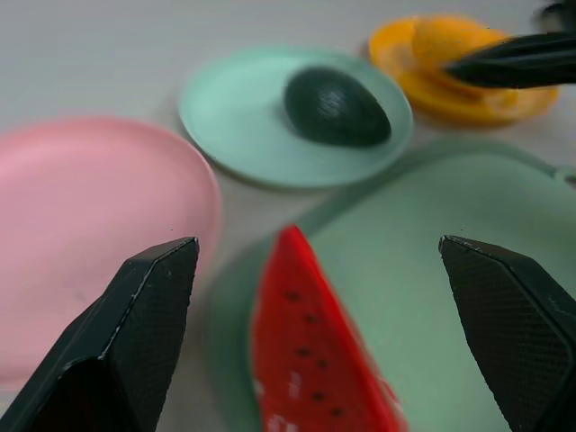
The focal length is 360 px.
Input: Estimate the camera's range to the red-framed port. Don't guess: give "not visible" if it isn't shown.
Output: not visible
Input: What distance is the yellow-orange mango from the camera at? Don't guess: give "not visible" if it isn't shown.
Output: about 33.5 cm
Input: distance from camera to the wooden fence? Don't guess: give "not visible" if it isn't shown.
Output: not visible
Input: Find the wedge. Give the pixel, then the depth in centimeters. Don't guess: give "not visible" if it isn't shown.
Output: (311, 359), 13.6 cm
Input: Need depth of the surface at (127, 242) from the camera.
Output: about 22.8 cm
